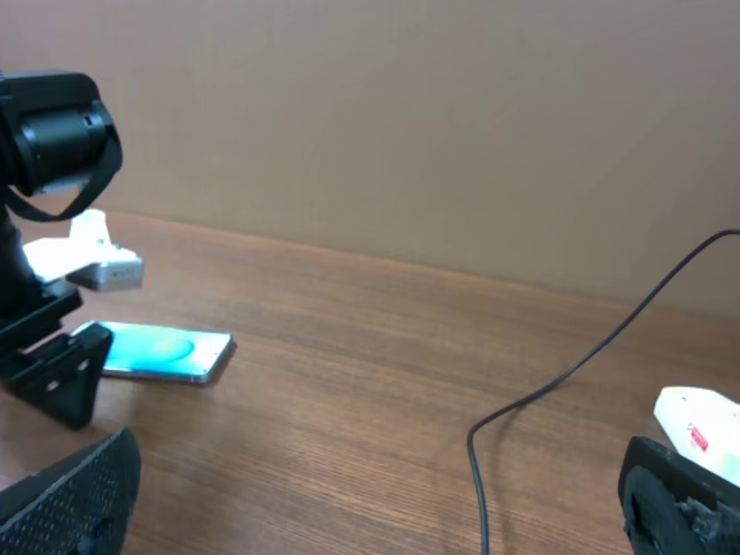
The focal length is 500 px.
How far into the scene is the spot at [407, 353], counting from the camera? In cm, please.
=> 45.9 centimeters
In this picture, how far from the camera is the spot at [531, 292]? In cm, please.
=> 58.8 centimeters
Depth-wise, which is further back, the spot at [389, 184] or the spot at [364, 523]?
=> the spot at [389, 184]
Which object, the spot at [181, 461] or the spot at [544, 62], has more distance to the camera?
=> the spot at [544, 62]
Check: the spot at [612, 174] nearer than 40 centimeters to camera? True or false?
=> false
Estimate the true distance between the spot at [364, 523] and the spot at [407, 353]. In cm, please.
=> 18.5 centimeters
